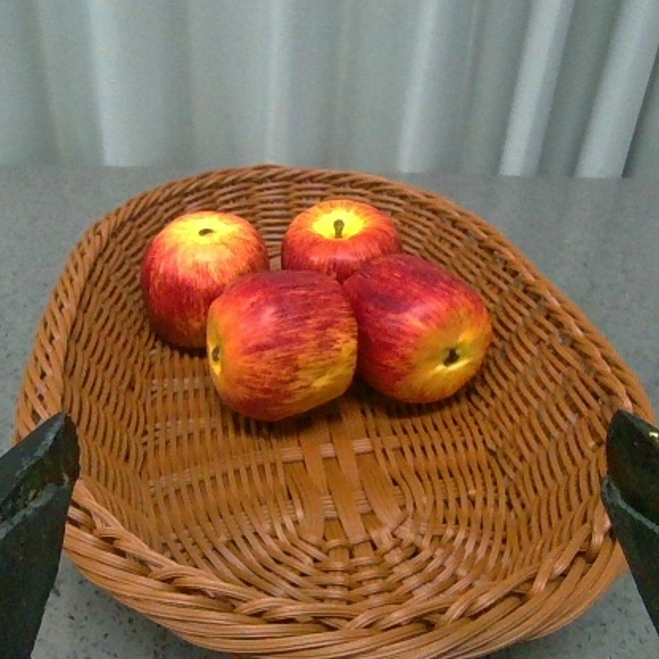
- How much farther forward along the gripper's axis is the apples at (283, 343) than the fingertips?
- 14 centimetres
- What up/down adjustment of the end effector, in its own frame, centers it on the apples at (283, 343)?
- 8 centimetres down
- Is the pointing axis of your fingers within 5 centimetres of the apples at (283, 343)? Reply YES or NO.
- NO
